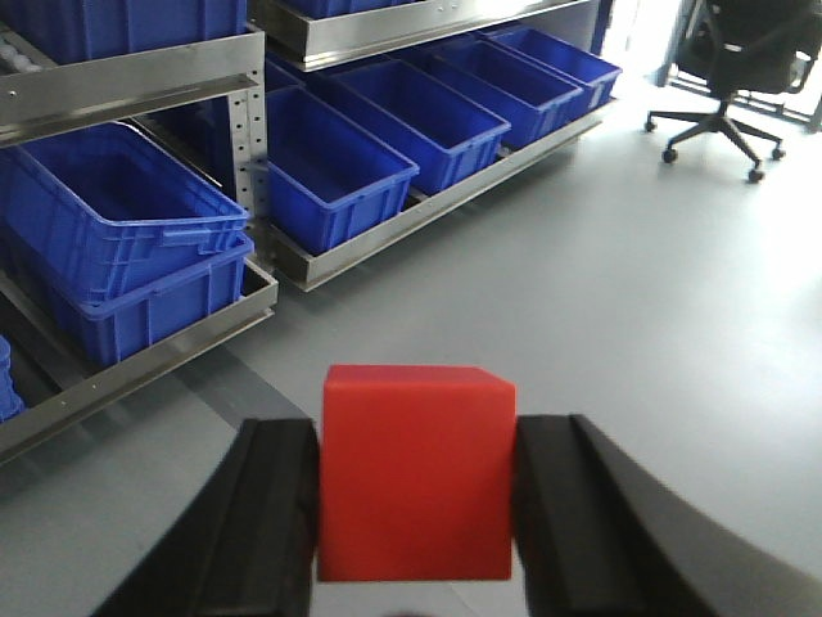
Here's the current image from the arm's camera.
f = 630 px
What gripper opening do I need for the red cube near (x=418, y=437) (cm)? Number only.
3.2
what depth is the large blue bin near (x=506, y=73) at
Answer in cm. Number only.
242.6
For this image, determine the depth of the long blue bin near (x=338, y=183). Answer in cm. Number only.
179.1
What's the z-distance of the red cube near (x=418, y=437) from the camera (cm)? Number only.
10.4
